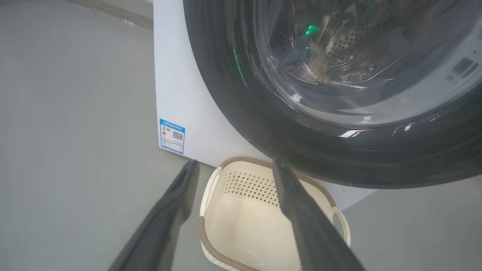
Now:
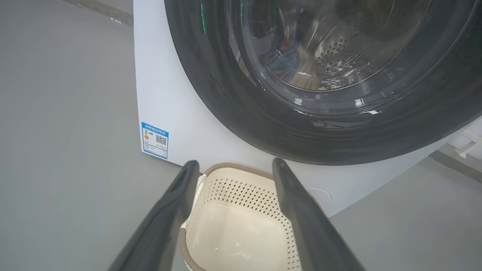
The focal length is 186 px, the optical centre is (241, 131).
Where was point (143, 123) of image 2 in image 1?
[161, 120]
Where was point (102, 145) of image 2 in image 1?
[122, 141]
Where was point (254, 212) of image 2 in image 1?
[267, 205]
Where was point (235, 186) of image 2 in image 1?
[249, 180]
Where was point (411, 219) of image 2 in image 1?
[425, 214]
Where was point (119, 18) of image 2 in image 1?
[132, 20]
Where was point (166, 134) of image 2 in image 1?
[183, 129]
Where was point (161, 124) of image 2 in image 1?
[178, 120]
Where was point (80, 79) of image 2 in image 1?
[99, 80]
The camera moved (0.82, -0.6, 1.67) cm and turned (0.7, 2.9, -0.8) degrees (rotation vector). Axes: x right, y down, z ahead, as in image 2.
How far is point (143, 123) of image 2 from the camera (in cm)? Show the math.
Match in image 1: (161, 120)
Lens distortion: small
Corrected for the turn = (161, 120) rotated by (-0.7, -2.9, 0.8) degrees = (150, 121)
Parallax in x = 150 - 143 = 7 px, too small to triangulate
Estimated depth ≈ 42.0 cm
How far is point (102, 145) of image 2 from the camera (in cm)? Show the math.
Match in image 1: (122, 141)
Lens distortion: small
Corrected for the turn = (122, 141) rotated by (-0.7, -2.9, 0.8) degrees = (108, 142)
Parallax in x = 108 - 102 = 6 px, too small to triangulate
Estimated depth ≈ 48.2 cm
